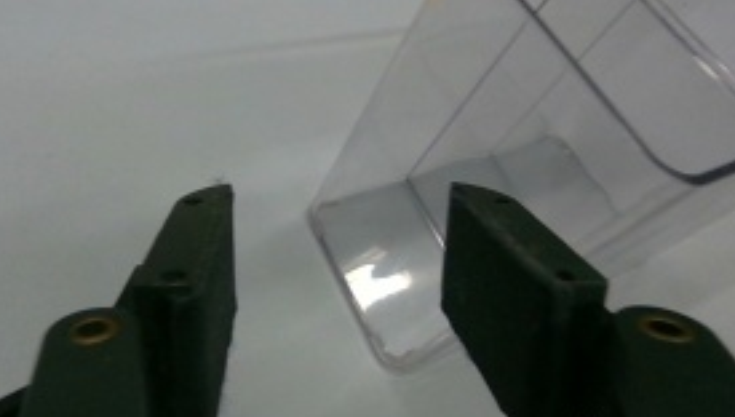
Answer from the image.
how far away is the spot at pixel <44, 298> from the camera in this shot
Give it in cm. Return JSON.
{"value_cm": 14.0}
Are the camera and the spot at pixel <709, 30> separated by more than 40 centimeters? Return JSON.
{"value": false}
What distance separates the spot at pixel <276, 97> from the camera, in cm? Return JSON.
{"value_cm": 20.7}
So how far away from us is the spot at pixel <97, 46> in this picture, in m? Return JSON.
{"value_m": 0.188}
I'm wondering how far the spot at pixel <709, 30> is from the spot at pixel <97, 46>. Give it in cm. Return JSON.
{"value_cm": 20.1}
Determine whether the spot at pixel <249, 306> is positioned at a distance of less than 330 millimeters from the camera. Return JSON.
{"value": true}
